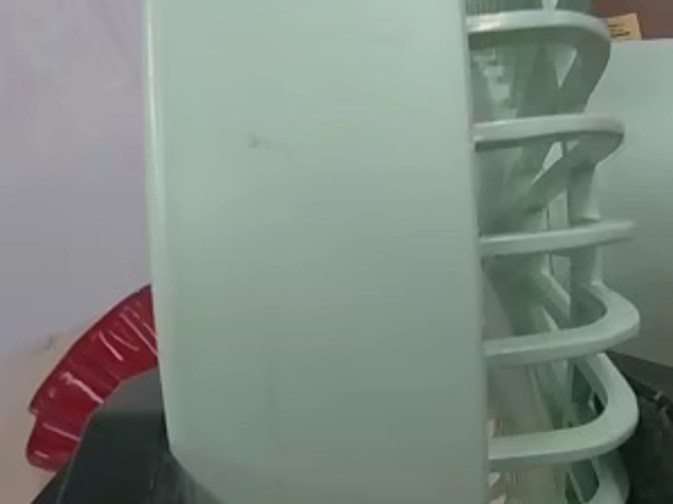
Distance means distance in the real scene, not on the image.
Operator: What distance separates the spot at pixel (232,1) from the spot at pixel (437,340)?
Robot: 1.2 inches
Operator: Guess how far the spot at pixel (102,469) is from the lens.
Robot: 2.6 inches
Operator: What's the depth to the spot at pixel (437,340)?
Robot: 2.6 inches
